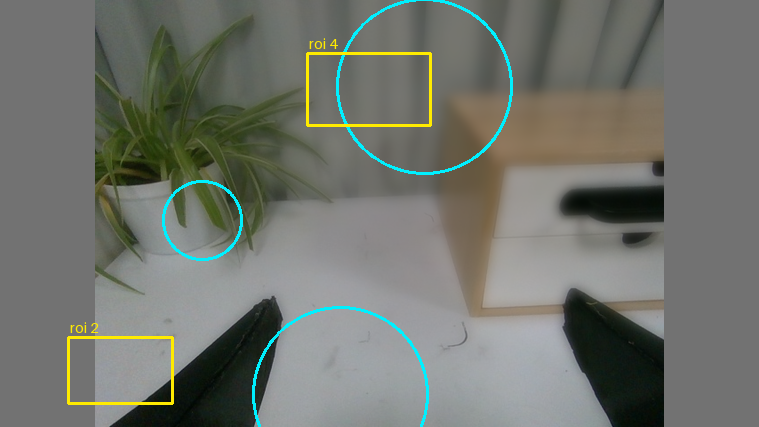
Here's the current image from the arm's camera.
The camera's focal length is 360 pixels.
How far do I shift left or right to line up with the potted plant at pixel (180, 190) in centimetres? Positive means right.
-24.4

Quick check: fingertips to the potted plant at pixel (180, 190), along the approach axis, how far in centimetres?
29.9

